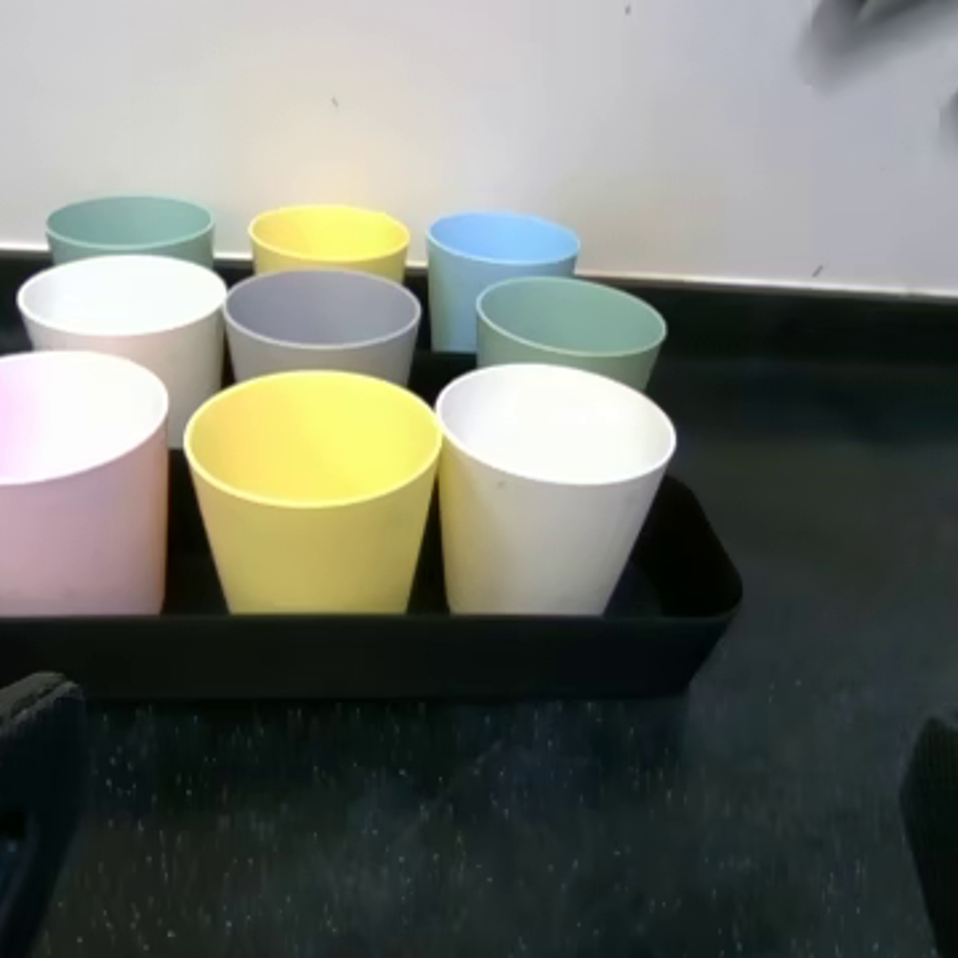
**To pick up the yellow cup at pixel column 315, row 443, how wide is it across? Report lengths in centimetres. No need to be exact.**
About 7 centimetres, judging by the image.

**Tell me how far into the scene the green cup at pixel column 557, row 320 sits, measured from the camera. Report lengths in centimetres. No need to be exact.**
That's 40 centimetres.

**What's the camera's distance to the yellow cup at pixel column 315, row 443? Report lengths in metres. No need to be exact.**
Somewhere near 0.30 metres.

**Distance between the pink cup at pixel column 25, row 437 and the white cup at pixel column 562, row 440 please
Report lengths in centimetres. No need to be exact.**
I get 19 centimetres.

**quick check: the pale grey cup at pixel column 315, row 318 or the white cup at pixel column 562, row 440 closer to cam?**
The white cup, it seems.

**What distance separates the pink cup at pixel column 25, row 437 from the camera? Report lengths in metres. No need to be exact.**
I'd estimate 0.28 metres.

